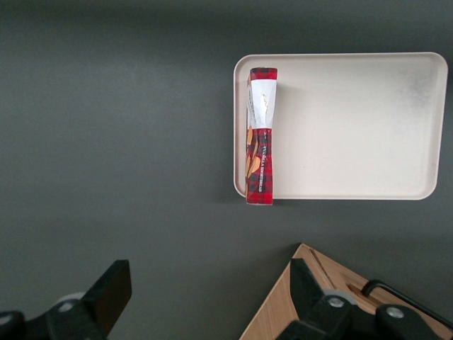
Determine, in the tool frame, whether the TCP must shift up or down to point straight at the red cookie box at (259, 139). up
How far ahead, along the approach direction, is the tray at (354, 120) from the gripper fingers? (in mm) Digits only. 359
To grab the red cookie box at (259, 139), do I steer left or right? right
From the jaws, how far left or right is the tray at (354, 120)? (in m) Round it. 0.25 to the right
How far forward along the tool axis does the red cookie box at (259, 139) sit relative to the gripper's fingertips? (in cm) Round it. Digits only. 31
